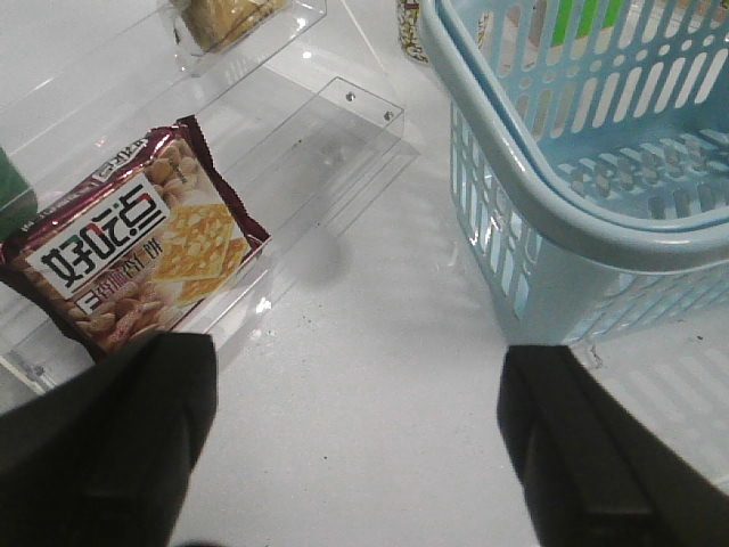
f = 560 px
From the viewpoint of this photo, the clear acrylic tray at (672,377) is 15 in away.
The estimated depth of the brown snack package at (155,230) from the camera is 14 in.
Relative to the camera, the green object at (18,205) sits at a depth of 13 in.
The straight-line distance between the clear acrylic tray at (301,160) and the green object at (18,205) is 9 in.
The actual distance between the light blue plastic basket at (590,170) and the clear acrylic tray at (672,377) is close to 7 in.
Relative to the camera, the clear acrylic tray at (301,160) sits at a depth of 20 in.
